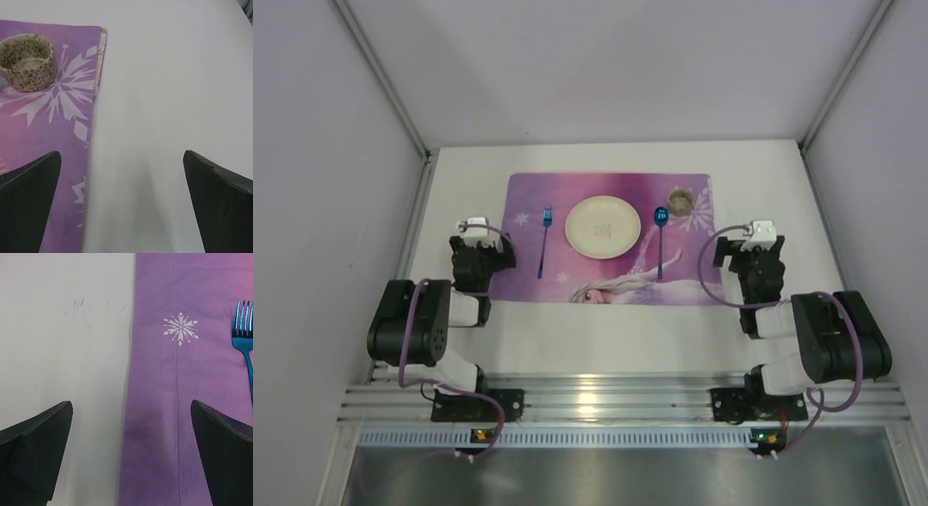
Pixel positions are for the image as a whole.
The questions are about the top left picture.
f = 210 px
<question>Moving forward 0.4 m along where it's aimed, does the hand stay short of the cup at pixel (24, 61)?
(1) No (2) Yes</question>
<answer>(1) No</answer>
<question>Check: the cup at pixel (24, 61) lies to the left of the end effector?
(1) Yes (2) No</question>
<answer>(1) Yes</answer>
